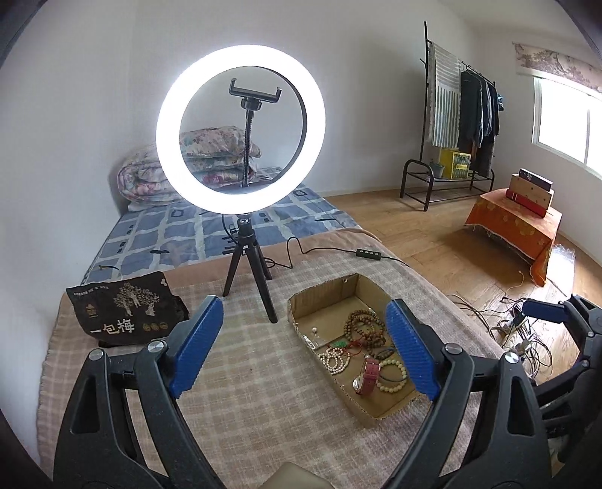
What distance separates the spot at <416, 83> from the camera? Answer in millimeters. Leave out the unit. 1713
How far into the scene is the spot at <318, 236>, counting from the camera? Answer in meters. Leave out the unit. 0.721
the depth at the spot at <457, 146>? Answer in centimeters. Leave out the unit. 182.6
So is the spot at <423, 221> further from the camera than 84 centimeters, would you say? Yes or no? Yes
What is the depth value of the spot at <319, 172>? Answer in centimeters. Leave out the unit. 185.1
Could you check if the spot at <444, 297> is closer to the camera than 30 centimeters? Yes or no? No
